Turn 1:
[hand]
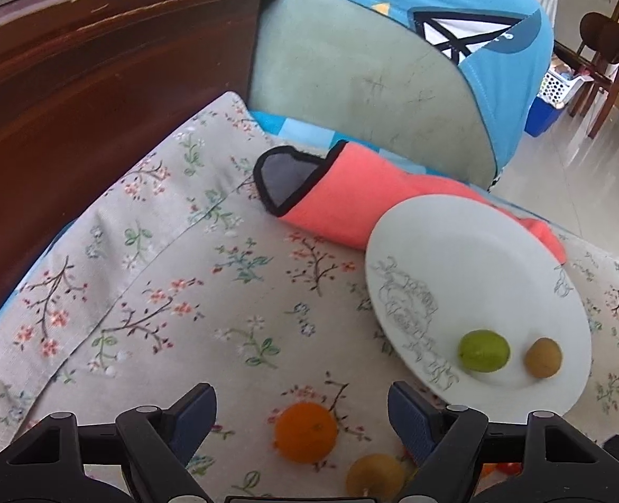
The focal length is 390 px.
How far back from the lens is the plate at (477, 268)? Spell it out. Thirty centimetres.
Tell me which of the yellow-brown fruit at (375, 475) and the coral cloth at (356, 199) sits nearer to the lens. The yellow-brown fruit.
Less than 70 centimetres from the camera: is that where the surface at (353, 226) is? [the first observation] Yes.
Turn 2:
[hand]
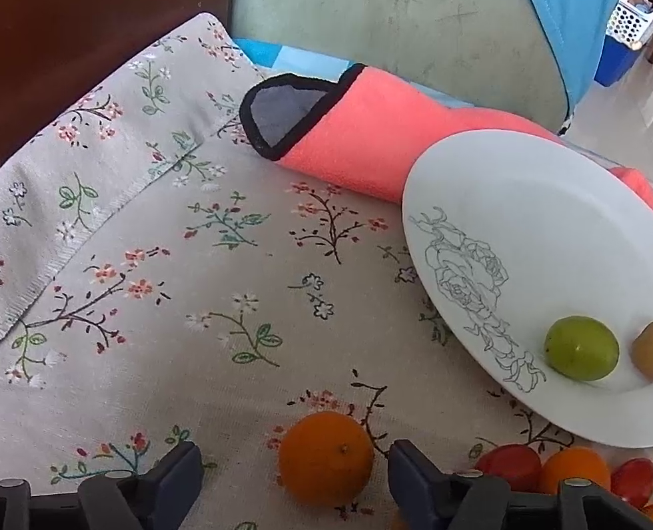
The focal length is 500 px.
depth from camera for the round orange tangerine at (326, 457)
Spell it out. Fourteen centimetres.
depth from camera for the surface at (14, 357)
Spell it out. Seventeen centimetres.
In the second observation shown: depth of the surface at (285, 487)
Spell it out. Fifteen centimetres.
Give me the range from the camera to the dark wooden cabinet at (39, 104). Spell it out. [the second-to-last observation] Seventeen centimetres.
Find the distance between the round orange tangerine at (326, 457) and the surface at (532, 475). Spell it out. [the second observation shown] Eight centimetres.
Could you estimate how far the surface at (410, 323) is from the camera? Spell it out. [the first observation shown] Twenty-four centimetres.
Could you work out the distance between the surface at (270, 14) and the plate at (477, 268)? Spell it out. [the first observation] Thirty-five centimetres.
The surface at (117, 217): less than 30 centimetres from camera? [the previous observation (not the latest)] Yes.
